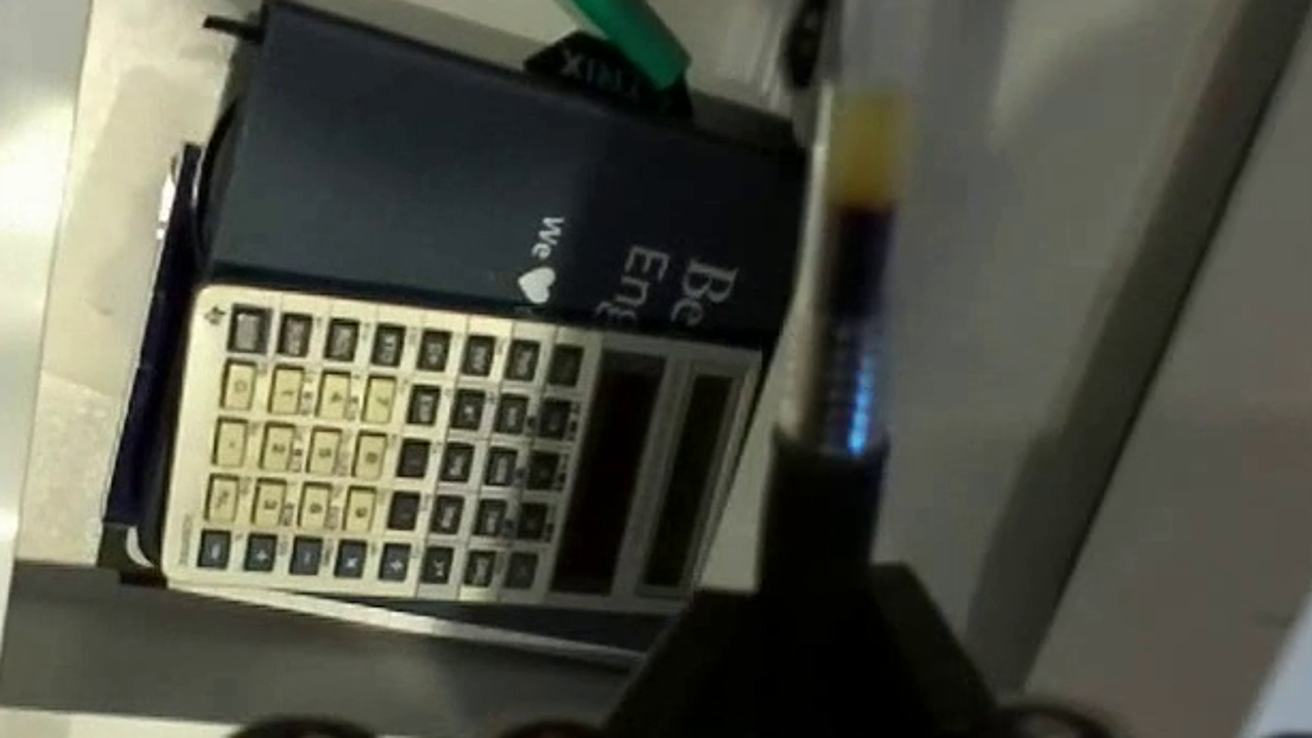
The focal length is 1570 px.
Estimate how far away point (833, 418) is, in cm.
14.5
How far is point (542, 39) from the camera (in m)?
0.367
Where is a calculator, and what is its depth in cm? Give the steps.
Location: (435, 454)
Opposite edges: (443, 599), (476, 315)
Size in the image = √((476 - 443)² + (599 - 315)²) = 286 px
True size ≈ 7.0 cm
Distance = focal length · true size / size in the image = 1570 · 7.0 / 286 = 38.4 cm
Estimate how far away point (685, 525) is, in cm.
38.6
